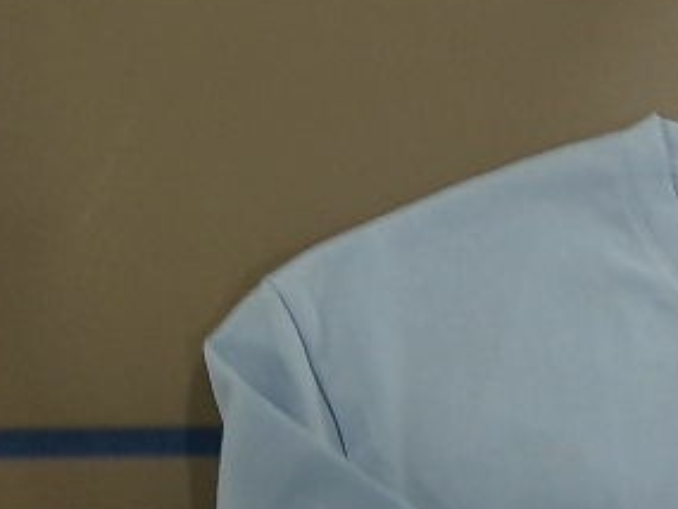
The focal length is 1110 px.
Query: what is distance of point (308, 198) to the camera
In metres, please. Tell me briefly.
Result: From where the picture was taken, point (308, 198) is about 0.418 m away.
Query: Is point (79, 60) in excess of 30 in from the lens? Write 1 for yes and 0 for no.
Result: 0
